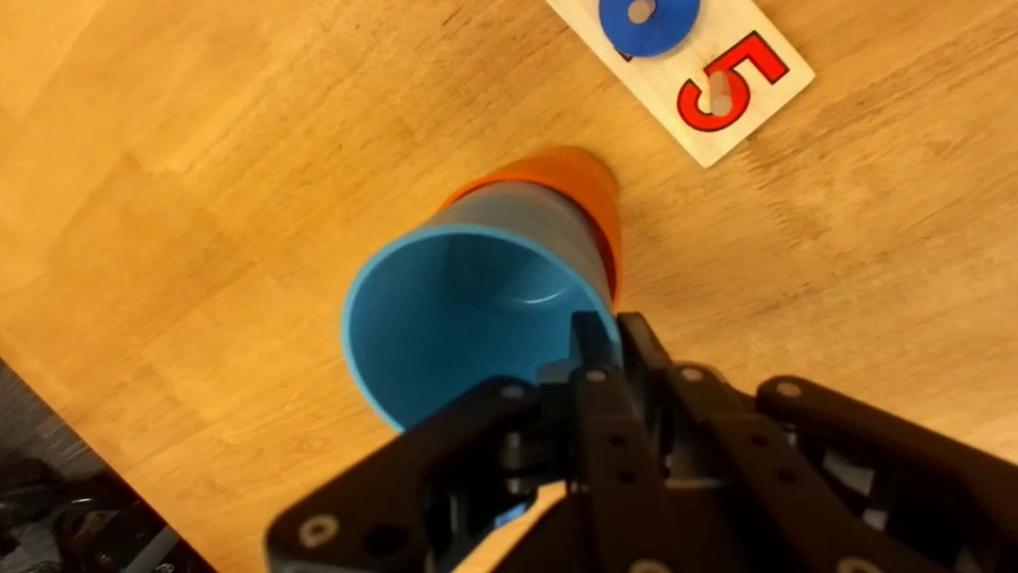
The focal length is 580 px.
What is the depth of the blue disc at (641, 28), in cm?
22.0
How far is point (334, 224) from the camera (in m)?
0.34
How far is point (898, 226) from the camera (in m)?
0.26
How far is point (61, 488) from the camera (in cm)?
201.2
